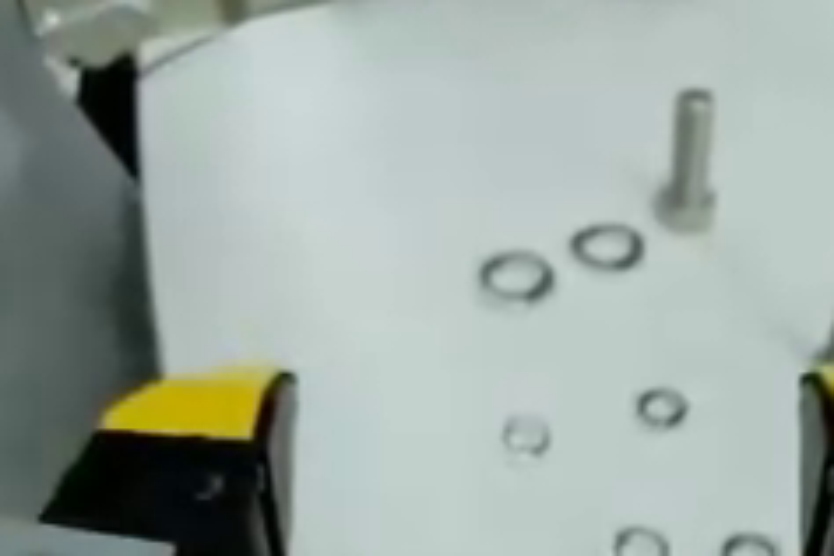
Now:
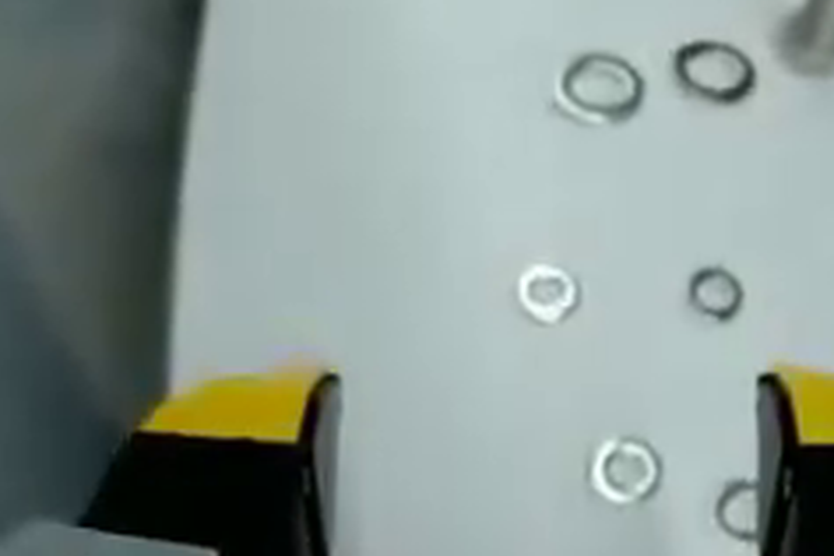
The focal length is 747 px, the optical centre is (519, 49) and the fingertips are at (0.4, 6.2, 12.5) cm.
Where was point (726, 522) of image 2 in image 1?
out of view
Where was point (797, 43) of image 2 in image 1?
[671, 208]
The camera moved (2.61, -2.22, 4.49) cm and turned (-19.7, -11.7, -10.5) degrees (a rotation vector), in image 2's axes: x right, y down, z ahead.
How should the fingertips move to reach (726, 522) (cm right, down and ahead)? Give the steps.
In image 1: out of view, so can't triangulate
Depth by eye ≈ 16.5 cm
Right of the camera ≈ 5.5 cm
Down from the camera ≈ 12.6 cm
From the fingertips = (right, down, depth) - fingertips = (5.5, 12.6, 16.5) - (0.4, 6.2, 12.5) = (5.1, 6.4, 4.0) cm
Would the fingertips close on that exact spot? no
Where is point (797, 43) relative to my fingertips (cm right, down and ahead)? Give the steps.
In image 1: (671, 208)
Lens distortion: too large to triangulate
Depth by eye ≈ 29.7 cm
Right of the camera ≈ 11.6 cm
Down from the camera ≈ -0.2 cm
From the fingertips = (right, down, depth) - fingertips = (11.6, -0.2, 29.7) - (0.4, 6.2, 12.5) = (11.2, -6.4, 17.2) cm
Would the fingertips close on that exact spot? no
